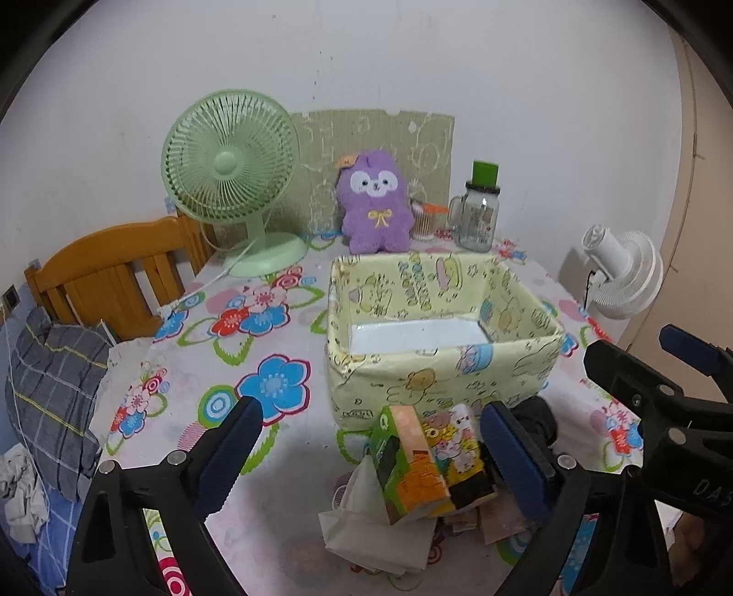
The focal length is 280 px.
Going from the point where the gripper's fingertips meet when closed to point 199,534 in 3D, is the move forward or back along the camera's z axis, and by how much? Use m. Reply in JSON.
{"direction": "back", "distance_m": 0.091}

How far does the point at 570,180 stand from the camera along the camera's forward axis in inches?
22.47

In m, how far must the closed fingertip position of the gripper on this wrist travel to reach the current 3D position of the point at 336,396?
0.074

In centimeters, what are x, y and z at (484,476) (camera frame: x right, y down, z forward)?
(7.3, 9.9, 14.9)

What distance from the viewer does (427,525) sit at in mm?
159

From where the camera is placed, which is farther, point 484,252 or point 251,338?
point 484,252

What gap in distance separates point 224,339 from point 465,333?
30.8 centimetres

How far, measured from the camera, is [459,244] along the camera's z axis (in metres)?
0.556

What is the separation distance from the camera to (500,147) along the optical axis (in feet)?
1.722

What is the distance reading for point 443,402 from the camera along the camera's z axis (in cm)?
21.5

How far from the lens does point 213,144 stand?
0.944 ft

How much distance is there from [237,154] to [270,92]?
26.1cm

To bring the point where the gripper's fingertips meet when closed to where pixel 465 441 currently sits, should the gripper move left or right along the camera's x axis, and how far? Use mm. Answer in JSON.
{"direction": "right", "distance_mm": 65}

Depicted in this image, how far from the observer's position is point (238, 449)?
0.085 metres

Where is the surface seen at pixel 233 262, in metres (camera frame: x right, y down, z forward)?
(-0.253, -0.107, 0.473)

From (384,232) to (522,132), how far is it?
0.453 meters

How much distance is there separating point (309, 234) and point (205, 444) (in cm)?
59.6

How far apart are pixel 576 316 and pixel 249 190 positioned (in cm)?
54.6

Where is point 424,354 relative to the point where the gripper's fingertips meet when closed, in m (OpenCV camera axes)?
(0.036, -0.012, 0.050)

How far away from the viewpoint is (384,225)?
493 millimetres

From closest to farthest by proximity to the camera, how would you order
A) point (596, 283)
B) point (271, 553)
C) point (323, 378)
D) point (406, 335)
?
point (271, 553) → point (323, 378) → point (406, 335) → point (596, 283)

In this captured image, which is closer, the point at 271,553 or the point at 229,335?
the point at 271,553

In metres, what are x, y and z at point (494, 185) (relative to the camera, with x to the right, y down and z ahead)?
(0.242, -0.261, 0.464)

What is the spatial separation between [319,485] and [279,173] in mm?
398

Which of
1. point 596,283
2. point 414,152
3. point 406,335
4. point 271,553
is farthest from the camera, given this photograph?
point 596,283

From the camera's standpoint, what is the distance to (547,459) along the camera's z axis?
0.221 feet
